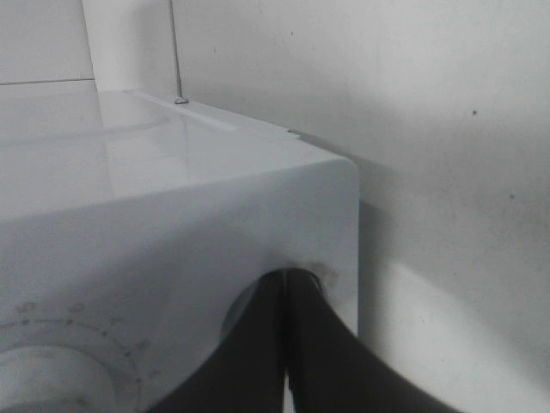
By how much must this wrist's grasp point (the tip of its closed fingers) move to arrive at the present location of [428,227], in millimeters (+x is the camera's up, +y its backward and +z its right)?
(20, -9, 46)

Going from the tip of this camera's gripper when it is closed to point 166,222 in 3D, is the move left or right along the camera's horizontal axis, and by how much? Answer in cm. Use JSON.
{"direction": "left", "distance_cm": 2.6}

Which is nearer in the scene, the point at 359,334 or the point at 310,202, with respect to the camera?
the point at 310,202

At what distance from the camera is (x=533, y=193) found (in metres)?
0.099

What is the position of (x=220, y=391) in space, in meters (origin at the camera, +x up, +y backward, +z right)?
(-0.031, -0.066, -0.008)

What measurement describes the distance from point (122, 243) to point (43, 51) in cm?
83.5

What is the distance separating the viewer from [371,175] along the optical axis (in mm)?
148

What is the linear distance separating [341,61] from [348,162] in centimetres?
4.9

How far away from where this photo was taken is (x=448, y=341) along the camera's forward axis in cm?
13.0

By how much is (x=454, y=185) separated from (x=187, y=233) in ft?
0.239

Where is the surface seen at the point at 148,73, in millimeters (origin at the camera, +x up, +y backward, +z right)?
(114, -421, -124)

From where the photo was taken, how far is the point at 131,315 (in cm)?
10.2

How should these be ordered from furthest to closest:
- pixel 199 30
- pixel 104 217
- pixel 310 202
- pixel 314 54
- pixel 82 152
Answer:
pixel 199 30, pixel 314 54, pixel 82 152, pixel 310 202, pixel 104 217

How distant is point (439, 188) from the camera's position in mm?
123

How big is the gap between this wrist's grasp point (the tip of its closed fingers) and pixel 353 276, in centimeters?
2.7

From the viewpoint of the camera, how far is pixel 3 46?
757 mm

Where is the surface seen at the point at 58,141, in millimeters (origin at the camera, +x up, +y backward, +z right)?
(17, -156, -78)

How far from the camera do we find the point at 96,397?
8.8 cm

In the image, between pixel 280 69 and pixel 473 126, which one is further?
pixel 280 69

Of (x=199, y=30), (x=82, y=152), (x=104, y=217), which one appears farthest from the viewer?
(x=199, y=30)

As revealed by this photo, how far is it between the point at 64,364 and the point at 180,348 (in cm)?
2.8

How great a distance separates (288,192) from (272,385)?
0.055 meters

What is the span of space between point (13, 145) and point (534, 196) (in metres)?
0.159

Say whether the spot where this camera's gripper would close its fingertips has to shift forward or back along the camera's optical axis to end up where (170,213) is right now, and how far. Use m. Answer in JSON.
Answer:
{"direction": "back", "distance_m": 0.020}

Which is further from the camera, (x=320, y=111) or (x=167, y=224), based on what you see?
(x=320, y=111)

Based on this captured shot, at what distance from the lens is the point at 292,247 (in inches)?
4.69

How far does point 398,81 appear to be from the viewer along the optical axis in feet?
0.429
